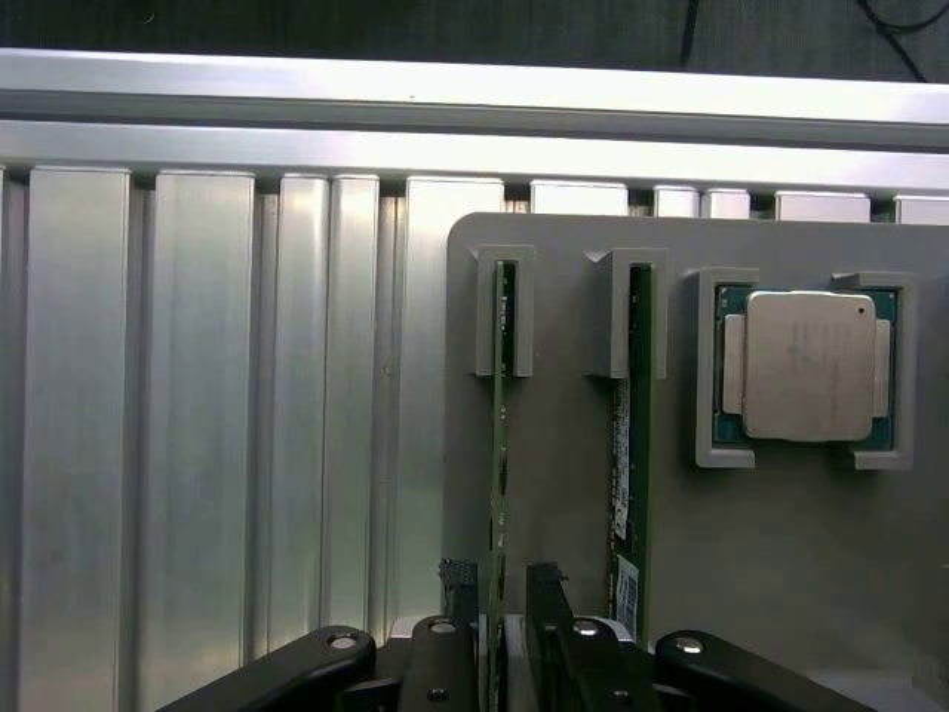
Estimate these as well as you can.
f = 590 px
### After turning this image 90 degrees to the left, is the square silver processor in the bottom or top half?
top

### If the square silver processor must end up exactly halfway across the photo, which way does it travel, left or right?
left

